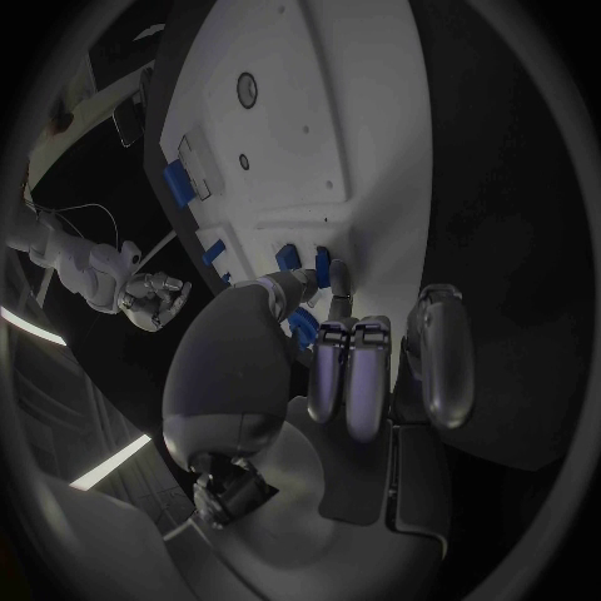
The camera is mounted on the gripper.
[request] How much more distant than the spot at pixel (381, 217) is the small peg near (321, 266)? Reply in plain English.
[reply] From the viewpoint, the small peg near (321, 266) is farther than the spot at pixel (381, 217) by approximately 1.3 inches.
[request] Depth-wise, the spot at pixel (368, 222) or the spot at pixel (204, 132): which comes first? Reply in plain English.
[reply] The nearer to the camera, of the spot at pixel (368, 222) and the spot at pixel (204, 132), is the spot at pixel (368, 222).
[request] From this vantage point, how far off is the spot at pixel (393, 241)? Reply in plain English.
[reply] The photo places the spot at pixel (393, 241) at a depth of 3.6 inches.
[request] Estimate depth: the spot at pixel (294, 139). Reply in plain English.
[reply] From the look of it, the spot at pixel (294, 139) is 3.4 inches from the camera.
[request] Looking at this photo, what's the depth of the spot at pixel (261, 134)? Reply in plain English.
[reply] The spot at pixel (261, 134) has a depth from the camera of 3.8 inches.
[request] What's the depth of the spot at pixel (339, 231) in this frame? Reply in plain English.
[reply] The spot at pixel (339, 231) appears at a camera distance of 4.3 inches.
